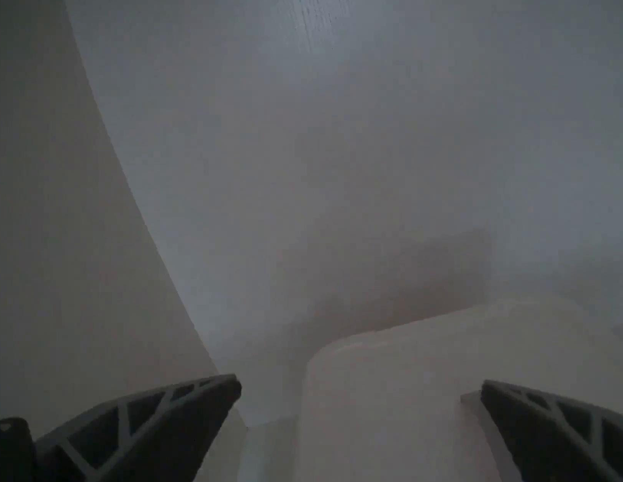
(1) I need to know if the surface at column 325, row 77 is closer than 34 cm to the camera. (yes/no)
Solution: no
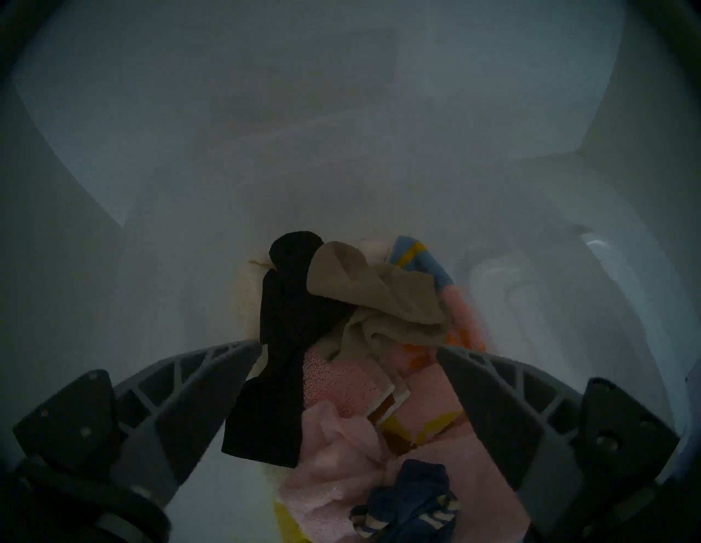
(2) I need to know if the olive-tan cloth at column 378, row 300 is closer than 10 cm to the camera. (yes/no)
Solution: no
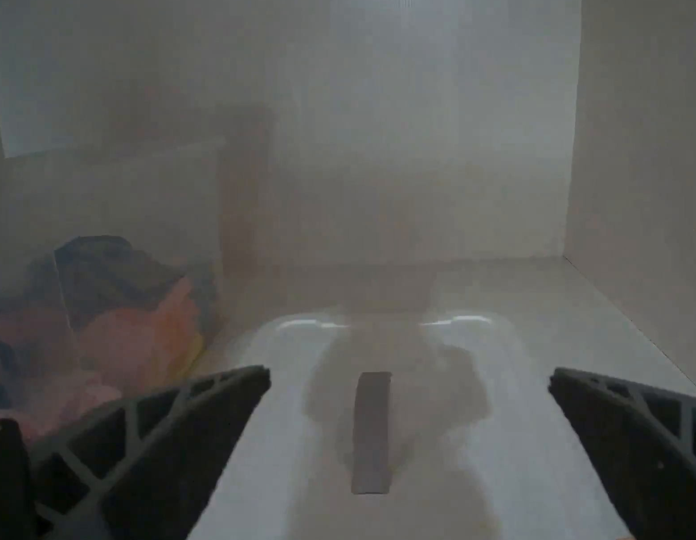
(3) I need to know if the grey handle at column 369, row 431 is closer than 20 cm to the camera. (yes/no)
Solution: no
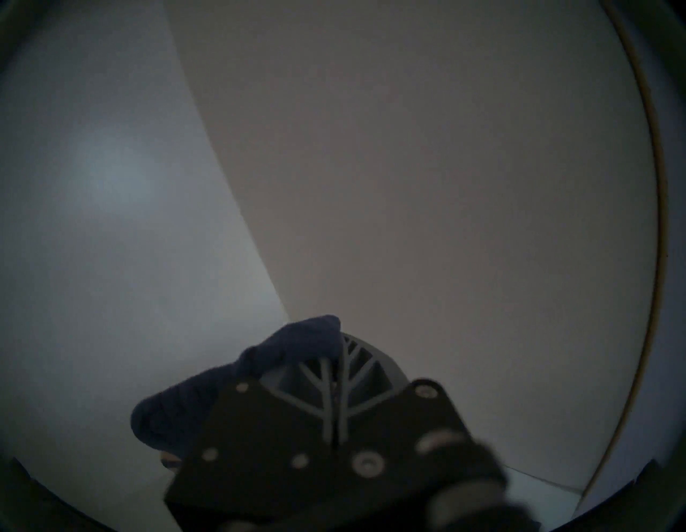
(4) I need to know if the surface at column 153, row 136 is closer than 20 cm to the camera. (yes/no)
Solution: no
